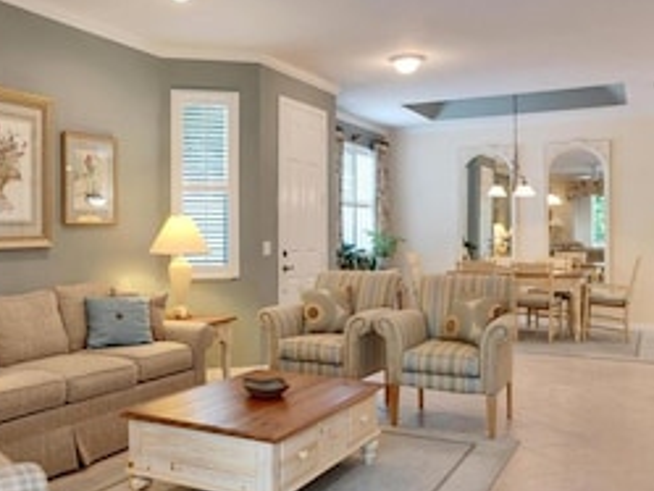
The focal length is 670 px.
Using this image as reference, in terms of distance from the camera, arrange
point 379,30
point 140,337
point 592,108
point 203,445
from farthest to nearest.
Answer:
point 592,108
point 379,30
point 140,337
point 203,445

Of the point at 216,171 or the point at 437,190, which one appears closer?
the point at 216,171

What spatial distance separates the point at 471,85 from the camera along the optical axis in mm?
7631

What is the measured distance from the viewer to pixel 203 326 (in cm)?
464

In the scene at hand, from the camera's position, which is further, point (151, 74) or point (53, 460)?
point (151, 74)

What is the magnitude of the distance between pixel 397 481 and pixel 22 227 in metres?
2.90

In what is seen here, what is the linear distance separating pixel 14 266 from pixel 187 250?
131 centimetres

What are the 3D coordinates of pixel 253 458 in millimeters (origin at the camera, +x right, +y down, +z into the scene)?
(-325, 886, 2759)

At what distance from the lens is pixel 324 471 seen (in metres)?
3.18

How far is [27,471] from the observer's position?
1.92m

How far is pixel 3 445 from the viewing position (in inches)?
122

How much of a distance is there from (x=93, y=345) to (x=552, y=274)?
17.7ft

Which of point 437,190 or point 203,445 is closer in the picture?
point 203,445

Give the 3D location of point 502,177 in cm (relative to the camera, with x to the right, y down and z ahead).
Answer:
(239, -96, 980)

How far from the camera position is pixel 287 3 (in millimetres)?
4705

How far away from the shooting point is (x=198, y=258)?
584 cm

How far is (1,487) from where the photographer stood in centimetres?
183

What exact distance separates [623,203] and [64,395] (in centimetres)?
780

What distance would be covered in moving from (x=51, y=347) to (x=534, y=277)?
5.70 meters

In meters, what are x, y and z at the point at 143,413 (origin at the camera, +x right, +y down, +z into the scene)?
(-0.86, 0.77, 2.97)

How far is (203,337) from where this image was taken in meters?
4.59

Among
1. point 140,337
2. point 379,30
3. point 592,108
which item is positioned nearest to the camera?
point 140,337

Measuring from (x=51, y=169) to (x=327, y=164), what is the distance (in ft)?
10.7
